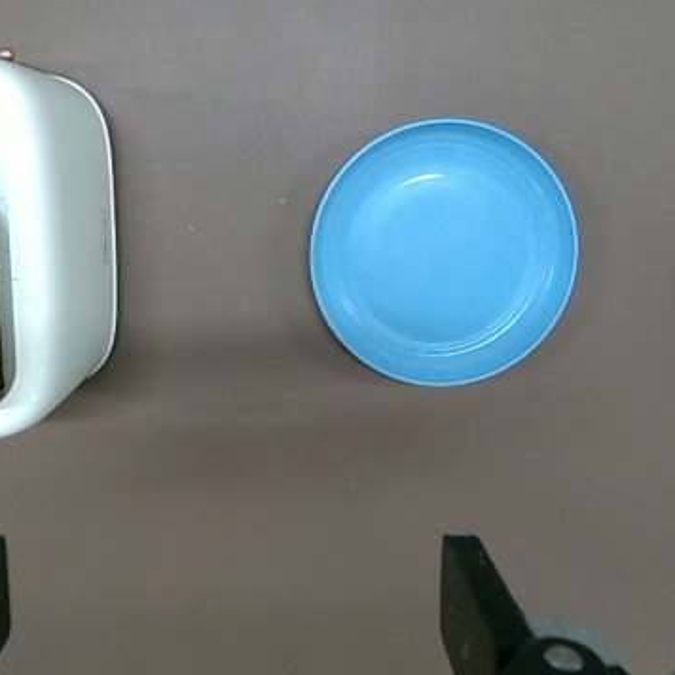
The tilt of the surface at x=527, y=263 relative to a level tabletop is 11°.
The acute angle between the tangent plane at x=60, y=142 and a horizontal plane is 87°.
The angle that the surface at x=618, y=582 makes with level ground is 0°.
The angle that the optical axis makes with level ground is 76°.
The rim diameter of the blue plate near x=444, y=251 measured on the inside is 19cm.
